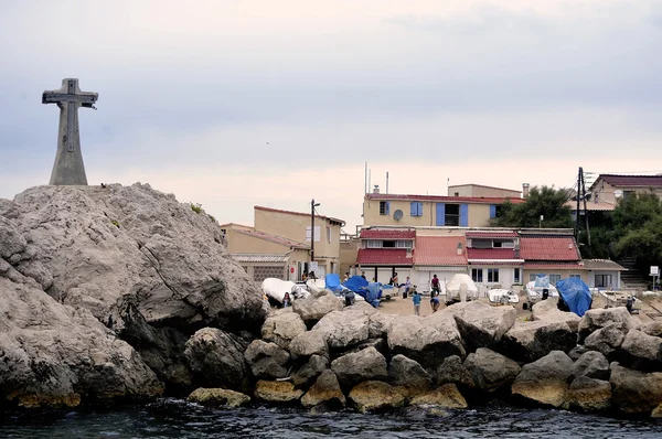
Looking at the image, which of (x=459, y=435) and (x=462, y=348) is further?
(x=462, y=348)

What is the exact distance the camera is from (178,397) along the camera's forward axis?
37.1m

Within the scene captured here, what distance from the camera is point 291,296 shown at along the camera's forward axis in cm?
5300

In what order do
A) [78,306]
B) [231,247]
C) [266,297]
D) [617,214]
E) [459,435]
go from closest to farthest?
1. [459,435]
2. [78,306]
3. [266,297]
4. [231,247]
5. [617,214]

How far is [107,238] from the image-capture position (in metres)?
39.1

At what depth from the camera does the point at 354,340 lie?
38.2m

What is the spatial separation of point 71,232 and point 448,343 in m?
15.4

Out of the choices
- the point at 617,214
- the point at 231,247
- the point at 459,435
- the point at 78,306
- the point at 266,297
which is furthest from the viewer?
the point at 617,214

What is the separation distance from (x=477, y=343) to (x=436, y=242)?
1337 inches

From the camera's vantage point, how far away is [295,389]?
36812 millimetres

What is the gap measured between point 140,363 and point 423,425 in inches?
442

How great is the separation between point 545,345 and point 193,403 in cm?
1365

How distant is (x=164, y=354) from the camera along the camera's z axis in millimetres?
38281

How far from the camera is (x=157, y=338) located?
38.4 metres

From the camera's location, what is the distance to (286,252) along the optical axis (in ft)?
210

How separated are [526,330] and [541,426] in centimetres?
643

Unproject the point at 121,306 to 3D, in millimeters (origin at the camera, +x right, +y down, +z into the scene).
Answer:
(-8043, 3332, 37531)

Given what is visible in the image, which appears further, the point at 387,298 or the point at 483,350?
the point at 387,298

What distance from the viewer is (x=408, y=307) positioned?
5484 cm

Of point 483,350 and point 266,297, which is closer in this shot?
point 483,350

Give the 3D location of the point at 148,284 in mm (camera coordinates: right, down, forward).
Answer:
(-7229, 2555, 38625)

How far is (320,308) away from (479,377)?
845cm

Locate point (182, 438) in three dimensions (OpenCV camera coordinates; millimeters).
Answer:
(-4554, 6720, 29938)
